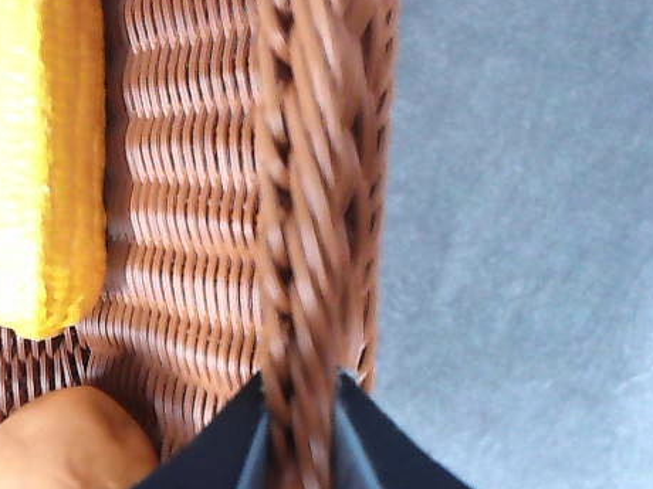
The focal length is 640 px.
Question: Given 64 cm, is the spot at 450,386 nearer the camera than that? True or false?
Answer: True.

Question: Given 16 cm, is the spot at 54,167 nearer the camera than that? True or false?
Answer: False.

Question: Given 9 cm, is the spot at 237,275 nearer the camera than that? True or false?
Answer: False.

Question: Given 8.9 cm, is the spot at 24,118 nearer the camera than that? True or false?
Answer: False.

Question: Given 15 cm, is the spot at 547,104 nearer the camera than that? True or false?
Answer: False.

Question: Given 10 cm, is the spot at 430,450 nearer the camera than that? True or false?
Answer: False.

